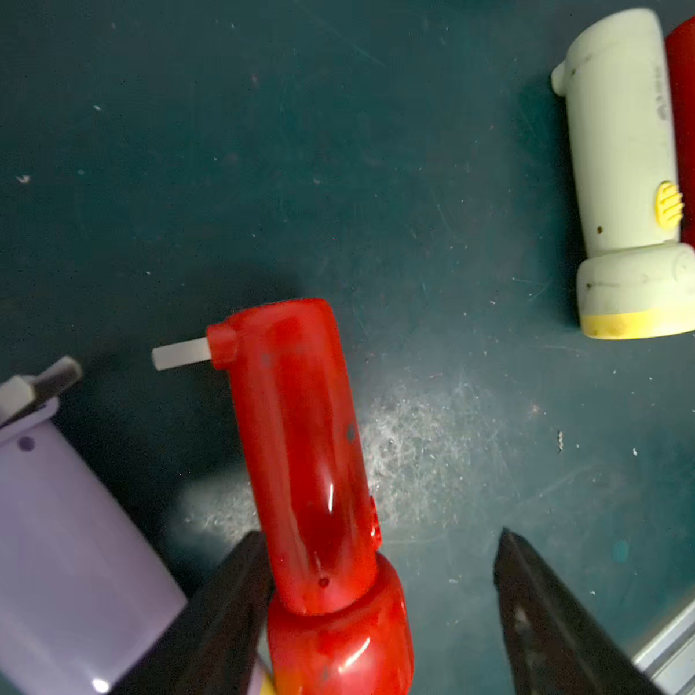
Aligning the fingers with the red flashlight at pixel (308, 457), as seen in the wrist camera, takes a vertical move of 1.5 cm up.
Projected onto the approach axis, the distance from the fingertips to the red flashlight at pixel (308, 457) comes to 1.5 cm.
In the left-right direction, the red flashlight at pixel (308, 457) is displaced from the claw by 1.9 cm to the left.
